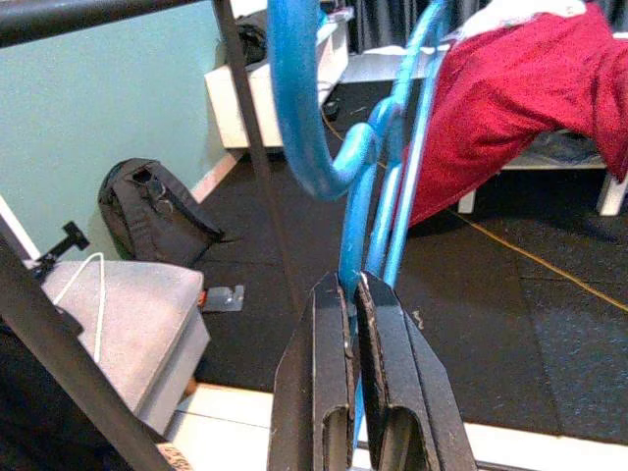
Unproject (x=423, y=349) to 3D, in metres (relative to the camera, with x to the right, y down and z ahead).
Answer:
(0.022, 0.024, 0.078)

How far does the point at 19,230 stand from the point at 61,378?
1023 mm

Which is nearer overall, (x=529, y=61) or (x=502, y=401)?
(x=502, y=401)

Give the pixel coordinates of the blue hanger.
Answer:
(366, 211)

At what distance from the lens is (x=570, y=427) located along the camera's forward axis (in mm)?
791

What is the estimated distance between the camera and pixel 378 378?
7.1 cm

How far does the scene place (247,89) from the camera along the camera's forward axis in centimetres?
44.0

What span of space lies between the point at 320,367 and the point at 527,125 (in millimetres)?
1148

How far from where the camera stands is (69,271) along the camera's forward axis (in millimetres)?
861

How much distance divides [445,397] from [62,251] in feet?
3.378

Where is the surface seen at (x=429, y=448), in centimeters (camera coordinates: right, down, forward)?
(1.8, 3.5, 6.3)

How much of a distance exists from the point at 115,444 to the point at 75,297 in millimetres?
670

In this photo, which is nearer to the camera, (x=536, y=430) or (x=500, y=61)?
(x=536, y=430)

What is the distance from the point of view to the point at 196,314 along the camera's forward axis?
34.38 inches

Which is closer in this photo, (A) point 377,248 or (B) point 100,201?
(A) point 377,248

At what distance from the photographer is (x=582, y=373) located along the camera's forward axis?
2.880 ft

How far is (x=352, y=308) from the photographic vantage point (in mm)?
97

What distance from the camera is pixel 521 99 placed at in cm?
105.9

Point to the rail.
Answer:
[88, 18]
